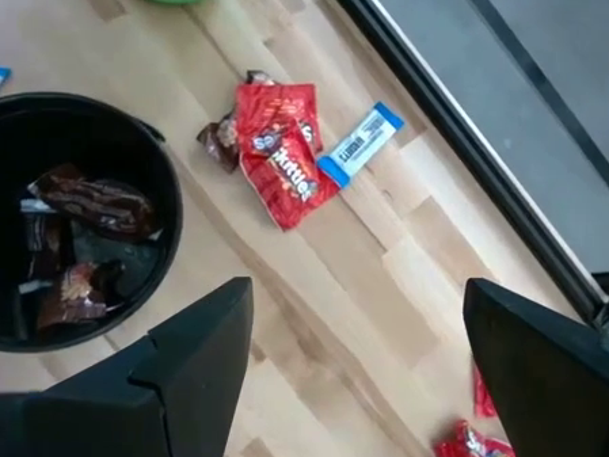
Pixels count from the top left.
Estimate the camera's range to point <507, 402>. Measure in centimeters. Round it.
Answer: ~8 centimeters.
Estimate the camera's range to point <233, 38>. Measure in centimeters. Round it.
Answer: ~42 centimeters.
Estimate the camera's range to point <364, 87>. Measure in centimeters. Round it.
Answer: ~44 centimeters.
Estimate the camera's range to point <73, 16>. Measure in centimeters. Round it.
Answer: ~39 centimeters.
